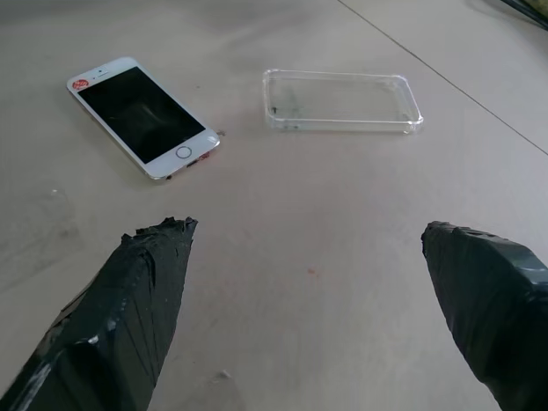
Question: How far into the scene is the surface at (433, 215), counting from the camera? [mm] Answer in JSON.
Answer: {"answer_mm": 219}

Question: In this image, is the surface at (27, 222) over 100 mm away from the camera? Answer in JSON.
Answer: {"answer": true}

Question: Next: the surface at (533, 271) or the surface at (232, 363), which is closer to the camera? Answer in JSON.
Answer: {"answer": "surface at (533, 271)"}

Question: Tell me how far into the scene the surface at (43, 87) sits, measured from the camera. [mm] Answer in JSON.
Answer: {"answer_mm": 256}

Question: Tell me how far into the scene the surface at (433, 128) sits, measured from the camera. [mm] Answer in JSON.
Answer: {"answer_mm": 263}

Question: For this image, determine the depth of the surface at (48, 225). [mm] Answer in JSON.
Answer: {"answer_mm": 197}

